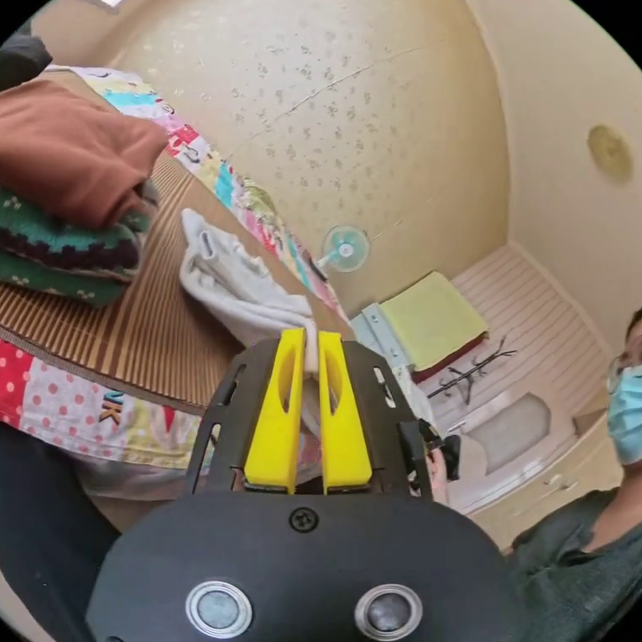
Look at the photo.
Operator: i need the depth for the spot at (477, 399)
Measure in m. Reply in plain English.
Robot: I'd estimate 2.20 meters.
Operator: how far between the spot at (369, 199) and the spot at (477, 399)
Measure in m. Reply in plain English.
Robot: Around 2.35 meters, point to point.
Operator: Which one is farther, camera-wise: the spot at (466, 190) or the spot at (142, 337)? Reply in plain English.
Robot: The spot at (466, 190) lies farther out.
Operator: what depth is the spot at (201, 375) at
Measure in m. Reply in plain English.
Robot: Roughly 0.33 meters.
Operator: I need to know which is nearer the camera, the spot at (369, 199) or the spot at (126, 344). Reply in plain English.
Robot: The spot at (126, 344).
